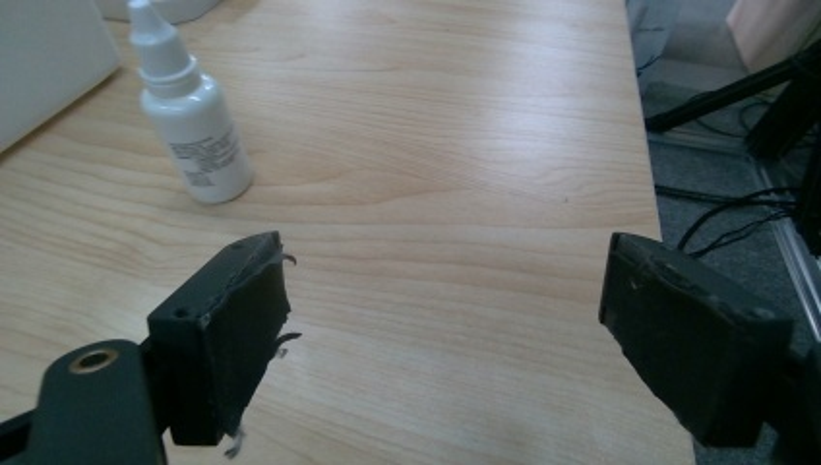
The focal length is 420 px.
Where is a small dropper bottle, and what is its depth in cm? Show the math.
Position in the image: (188, 111)
Opposite edges: (150, 117), (214, 81)
Size in pixels = √((214 - 150)² + (117 - 81)²) = 73 px
Actual size ≈ 2.7 cm
Distance = focal length × actual size / size in pixels = 420 × 2.7 / 73 = 15.5 cm
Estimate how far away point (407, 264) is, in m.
0.173
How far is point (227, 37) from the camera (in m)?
0.292
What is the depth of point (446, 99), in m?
0.246
